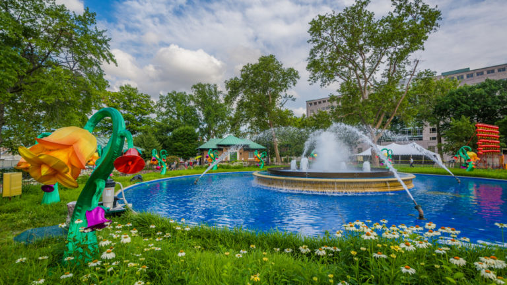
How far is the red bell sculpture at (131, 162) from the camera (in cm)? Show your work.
Endpoints: (115, 168), (139, 152)
True size ≈ 31.1 cm
Size in the image = √((139 − 115)² + (168 − 152)²) = 29 px
Focal length ≈ 220 px
Depth = focal length × true size ÷ size in the image = 220 × 31.1 ÷ 29 = 235.9 cm
